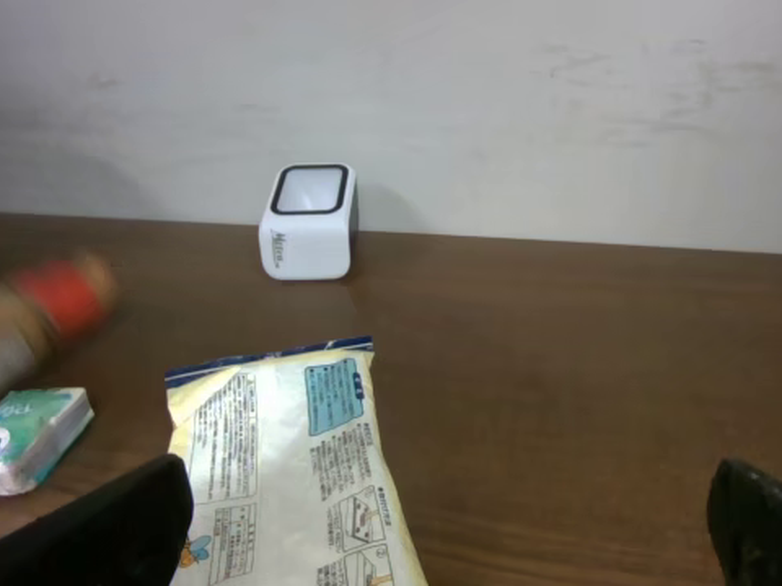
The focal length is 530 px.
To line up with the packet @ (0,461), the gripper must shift left.
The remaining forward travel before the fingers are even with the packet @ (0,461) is 148 millimetres.
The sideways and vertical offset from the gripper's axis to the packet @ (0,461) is 245 millimetres left and 133 millimetres down.
